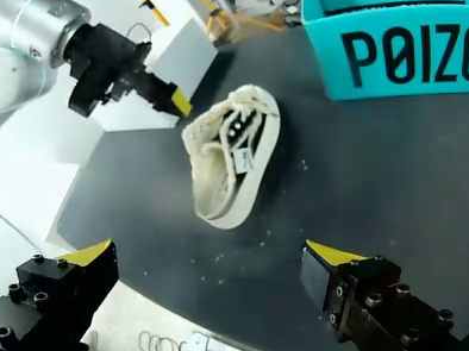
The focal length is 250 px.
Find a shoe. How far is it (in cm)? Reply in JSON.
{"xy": [231, 155], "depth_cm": 35.0}
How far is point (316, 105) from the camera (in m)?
0.401
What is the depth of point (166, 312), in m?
1.145
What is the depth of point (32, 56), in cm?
25.4
